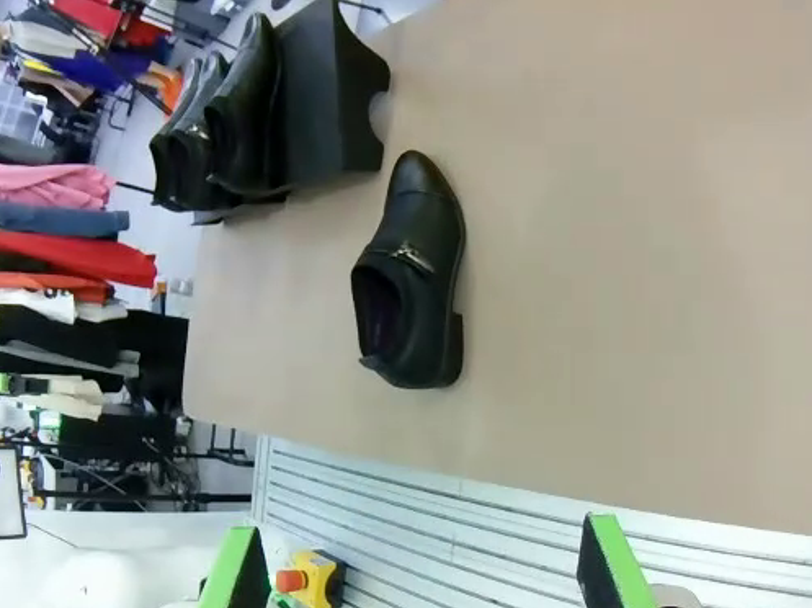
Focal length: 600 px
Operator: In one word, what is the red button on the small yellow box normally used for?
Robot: Stopping
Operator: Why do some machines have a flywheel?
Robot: A flywheel stores rotational energy and helps keep a machine's speed steady.
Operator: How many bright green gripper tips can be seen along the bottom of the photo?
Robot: Two green tips
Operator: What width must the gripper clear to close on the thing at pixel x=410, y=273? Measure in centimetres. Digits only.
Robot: 10.8
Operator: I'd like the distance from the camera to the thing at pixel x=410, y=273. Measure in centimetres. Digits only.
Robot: 56.3
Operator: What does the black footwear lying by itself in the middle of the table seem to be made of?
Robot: It seems to be made of smooth black leather or something similar.
